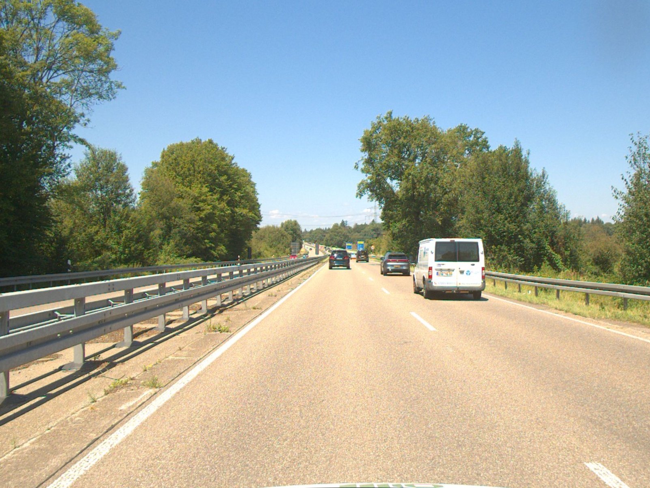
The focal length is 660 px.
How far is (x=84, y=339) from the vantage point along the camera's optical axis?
7.96 m

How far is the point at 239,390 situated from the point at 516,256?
3958cm

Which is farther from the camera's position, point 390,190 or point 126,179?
point 390,190

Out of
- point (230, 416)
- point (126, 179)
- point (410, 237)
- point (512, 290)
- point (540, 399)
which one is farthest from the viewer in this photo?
point (410, 237)

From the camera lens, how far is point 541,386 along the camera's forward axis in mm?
7661

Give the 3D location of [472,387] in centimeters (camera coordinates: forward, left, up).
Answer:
(756, -172, -159)

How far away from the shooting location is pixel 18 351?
20.5 ft

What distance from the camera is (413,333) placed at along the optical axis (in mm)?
12759

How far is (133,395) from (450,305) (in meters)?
14.3

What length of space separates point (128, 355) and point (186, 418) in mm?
4363

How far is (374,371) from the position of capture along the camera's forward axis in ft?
28.2

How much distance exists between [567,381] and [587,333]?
5.44 m

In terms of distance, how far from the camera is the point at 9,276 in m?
32.2

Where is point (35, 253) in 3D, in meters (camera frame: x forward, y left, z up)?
(38.16, 16.41, -0.50)

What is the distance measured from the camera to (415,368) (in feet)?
28.9

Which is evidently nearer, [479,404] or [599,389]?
[479,404]

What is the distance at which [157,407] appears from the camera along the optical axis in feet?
21.8

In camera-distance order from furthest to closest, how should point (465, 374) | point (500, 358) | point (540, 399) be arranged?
point (500, 358), point (465, 374), point (540, 399)

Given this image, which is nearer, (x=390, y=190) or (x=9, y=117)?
(x=9, y=117)

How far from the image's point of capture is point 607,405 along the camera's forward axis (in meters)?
6.62

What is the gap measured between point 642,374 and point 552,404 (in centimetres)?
253

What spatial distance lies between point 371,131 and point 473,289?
59.6 meters

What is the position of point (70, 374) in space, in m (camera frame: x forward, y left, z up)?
(8.43, 3.19, -1.57)
